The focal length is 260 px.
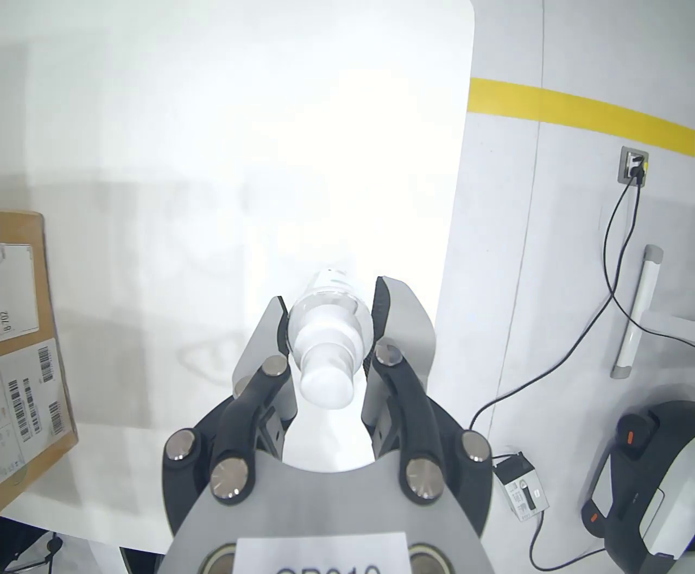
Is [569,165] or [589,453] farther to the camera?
[589,453]

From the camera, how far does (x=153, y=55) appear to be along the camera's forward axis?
183 millimetres

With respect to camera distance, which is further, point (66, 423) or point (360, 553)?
point (66, 423)

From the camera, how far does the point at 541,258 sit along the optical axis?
2.552 feet

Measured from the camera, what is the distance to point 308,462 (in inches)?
10.19

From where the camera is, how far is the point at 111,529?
27.5cm

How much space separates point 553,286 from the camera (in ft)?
2.605

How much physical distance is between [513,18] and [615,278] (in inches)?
34.45

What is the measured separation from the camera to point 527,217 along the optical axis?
75.7cm

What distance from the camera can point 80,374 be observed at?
0.234m

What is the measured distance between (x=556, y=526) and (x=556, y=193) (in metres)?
1.368

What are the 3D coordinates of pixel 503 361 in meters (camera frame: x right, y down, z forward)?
(0.527, 0.244, 0.826)

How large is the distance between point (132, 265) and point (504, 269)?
34.63 inches

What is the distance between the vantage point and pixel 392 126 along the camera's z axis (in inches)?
7.89

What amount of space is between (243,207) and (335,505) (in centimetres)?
20.4

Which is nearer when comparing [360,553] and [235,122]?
[360,553]

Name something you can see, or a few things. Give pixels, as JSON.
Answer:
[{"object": "clear plastic bottle", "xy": [326, 320]}]

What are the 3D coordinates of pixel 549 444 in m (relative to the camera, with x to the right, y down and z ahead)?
(0.761, 0.575, 0.899)
